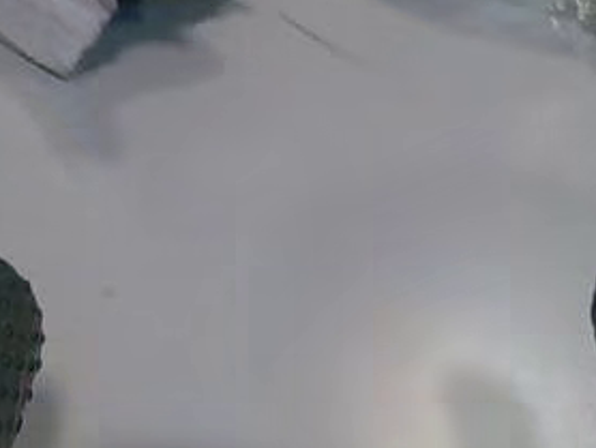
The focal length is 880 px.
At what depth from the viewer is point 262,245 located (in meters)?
0.17

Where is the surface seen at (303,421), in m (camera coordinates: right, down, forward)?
(0.001, 0.033, 0.146)

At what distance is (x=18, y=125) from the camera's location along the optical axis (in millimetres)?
198

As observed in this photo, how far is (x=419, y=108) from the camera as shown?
0.719 feet

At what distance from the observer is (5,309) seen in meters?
0.09

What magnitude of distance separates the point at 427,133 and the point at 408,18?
54 millimetres

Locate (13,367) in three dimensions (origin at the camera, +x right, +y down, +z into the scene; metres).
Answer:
(-0.030, 0.015, 0.089)

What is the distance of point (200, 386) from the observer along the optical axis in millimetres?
148

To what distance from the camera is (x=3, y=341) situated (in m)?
0.09

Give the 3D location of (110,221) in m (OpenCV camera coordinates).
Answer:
(-0.039, -0.001, 0.177)

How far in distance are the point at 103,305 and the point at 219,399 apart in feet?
0.10

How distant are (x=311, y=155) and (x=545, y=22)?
97mm

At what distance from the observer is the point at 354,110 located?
21.5 centimetres

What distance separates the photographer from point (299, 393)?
5.89 inches

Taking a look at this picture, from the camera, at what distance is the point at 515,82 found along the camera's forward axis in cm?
23.1

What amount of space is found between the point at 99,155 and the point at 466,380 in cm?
9.4
